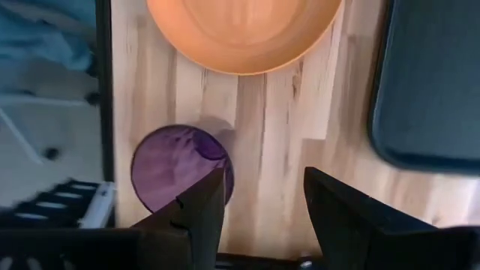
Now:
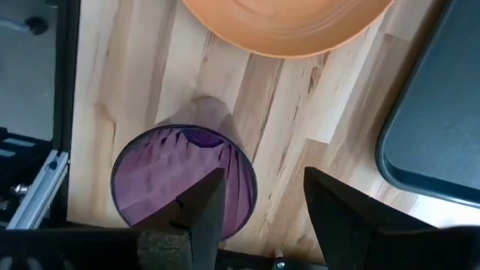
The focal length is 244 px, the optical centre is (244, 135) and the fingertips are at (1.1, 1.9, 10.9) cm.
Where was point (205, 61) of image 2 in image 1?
[205, 91]
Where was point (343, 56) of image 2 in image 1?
[316, 62]
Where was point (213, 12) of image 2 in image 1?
[203, 53]
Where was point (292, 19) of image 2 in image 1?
[266, 42]
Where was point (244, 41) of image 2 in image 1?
[230, 68]
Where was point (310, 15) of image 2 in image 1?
[278, 36]
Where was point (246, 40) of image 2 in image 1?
[232, 67]
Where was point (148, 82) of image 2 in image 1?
[164, 117]
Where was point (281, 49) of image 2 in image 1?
[258, 66]
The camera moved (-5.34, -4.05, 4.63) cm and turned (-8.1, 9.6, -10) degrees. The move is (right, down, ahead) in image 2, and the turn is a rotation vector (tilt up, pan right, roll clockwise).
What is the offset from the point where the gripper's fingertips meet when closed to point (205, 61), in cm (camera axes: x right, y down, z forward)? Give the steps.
Match in image 1: (205, 91)
Lens distortion: small
Corrected for the turn = (205, 91) rotated by (8.1, -9.6, 10) degrees = (171, 41)
Shift in x = 171 - 205 = -34 px
Pixels from centre = 171 - 244 = -73 px
Depth = (focal length * move right - pixels from centre * move ahead) / shift = (244 * (-5.34) - (-73) * 4.63) / (-34) = (-1302.96 - (-337.99)) / (-34) = -964.97 / (-34) = 28.4 cm
Right of the camera = (x - centre x) * depth / focal length = (205 - 244) * 28.4 / 244 = -4.5 cm
Down from the camera = (y - centre y) * depth / focal length = (61 - 135) * 28.4 / 244 = -8.6 cm
From the fingertips = (right, down, depth) - fingertips = (-4.5, -8.6, 28.4) - (1.1, 1.9, 10.9) = (-5.6, -10.5, 17.5) cm
If I closed now, would that point be between the fingertips? no
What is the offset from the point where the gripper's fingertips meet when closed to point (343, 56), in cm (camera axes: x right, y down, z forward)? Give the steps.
Match in image 1: (316, 62)
Lens distortion: small
Corrected for the turn = (316, 62) rotated by (8.1, -9.6, 10) degrees = (290, 37)
Shift in x = 290 - 343 = -53 px
Pixels from centre = 290 - 244 = 46 px
Depth = (focal length * move right - pixels from centre * move ahead) / shift = (244 * (-5.34) - 46 * 4.63) / (-53) = (-1302.96 - 212.98) / (-53) = -1515.94 / (-53) = 28.6 cm
Right of the camera = (x - centre x) * depth / focal length = (343 - 244) * 28.6 / 244 = 11.6 cm
Down from the camera = (y - centre y) * depth / focal length = (56 - 135) * 28.6 / 244 = -9.3 cm
From the fingertips = (right, down, depth) - fingertips = (11.6, -9.3, 28.6) - (1.1, 1.9, 10.9) = (10.5, -11.2, 17.7) cm
If I closed now, would that point be between the fingertips? no
